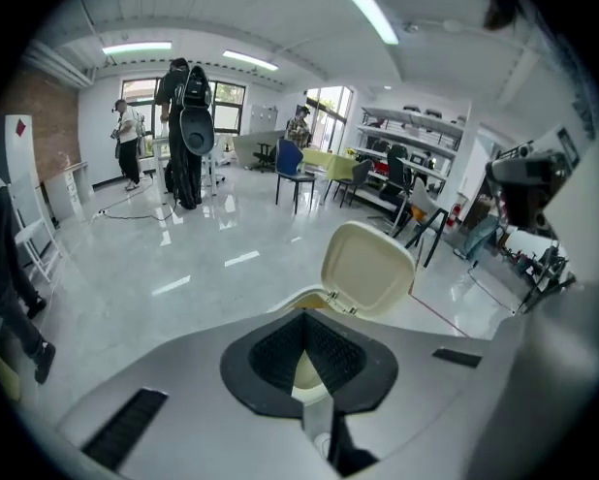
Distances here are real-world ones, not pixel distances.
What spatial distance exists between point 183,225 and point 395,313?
1888 millimetres

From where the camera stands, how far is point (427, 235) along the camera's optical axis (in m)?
2.170

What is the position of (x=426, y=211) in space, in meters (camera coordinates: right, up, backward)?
(1.204, 0.267, -1.114)

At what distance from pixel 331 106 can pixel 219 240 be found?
250.42 inches

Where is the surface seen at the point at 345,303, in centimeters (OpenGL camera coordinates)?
(12.5, -17.2, -37.1)

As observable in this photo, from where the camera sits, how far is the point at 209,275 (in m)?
0.822

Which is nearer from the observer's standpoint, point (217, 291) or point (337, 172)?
point (217, 291)

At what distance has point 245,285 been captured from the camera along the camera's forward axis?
0.824 metres

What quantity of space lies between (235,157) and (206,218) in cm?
361.8

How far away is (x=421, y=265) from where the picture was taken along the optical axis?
1.327 meters

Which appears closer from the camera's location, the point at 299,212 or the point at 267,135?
the point at 299,212

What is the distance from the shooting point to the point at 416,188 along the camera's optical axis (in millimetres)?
1204

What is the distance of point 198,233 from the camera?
113.9 centimetres

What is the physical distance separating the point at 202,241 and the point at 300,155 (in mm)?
1614

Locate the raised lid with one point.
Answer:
(367, 267)

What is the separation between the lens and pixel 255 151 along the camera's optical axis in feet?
11.859

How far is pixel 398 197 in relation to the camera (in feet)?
5.842

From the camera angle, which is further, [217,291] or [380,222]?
[380,222]
